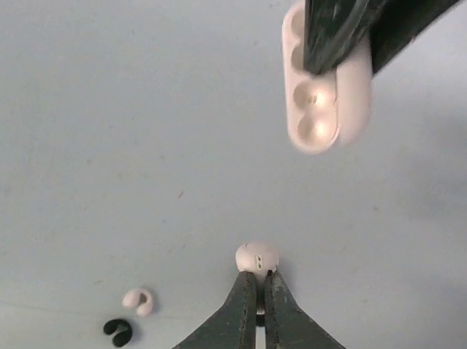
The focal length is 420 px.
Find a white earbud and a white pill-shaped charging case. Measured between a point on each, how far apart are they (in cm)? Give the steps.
White earbud: at (258, 255), depth ~ 14.9 cm
White pill-shaped charging case: at (329, 97), depth ~ 17.7 cm
Gap in the image plane ~ 7.3 cm
Depth gap = 17.7 - 14.9 = 2.8 cm
Total distance = sqrt(gap in the image plane**2 + depth gap**2) = sqrt(7.3**2 + 2.8**2) = 7.8 cm
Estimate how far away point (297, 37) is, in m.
0.18
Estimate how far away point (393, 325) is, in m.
0.49
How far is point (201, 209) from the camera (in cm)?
39.9
